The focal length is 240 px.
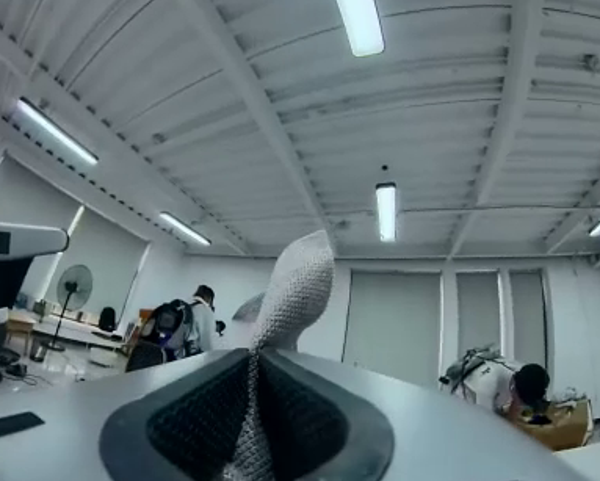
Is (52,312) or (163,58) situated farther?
(52,312)

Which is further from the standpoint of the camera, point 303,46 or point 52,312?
point 52,312

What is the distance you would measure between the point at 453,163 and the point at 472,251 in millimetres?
2077

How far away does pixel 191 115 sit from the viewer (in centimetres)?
190.5

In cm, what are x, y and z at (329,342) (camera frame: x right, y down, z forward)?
(53.1, 170.2, 385.0)

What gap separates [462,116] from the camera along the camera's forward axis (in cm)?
165.7

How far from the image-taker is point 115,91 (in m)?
1.58

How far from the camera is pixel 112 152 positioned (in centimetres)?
224.4

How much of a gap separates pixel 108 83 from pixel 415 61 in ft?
8.46

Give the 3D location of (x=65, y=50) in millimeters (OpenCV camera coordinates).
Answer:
(-1993, -1719, 1083)

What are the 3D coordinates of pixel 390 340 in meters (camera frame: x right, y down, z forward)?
(1.490, 1.595, 3.639)

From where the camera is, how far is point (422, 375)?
3283 millimetres

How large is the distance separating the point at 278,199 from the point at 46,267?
413.5cm

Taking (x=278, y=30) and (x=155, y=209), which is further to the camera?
(x=155, y=209)

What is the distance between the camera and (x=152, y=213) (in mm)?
4070

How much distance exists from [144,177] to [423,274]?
186.87 inches

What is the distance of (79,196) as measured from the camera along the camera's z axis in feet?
9.96

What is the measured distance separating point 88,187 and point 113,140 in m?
1.98

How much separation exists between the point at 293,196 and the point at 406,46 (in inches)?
82.01

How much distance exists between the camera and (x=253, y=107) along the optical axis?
160.3 centimetres

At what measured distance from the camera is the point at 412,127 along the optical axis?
73.19 inches

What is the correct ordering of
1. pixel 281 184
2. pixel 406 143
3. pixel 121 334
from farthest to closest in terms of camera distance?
pixel 121 334 > pixel 281 184 > pixel 406 143

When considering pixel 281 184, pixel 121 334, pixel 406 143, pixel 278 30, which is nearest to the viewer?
pixel 278 30
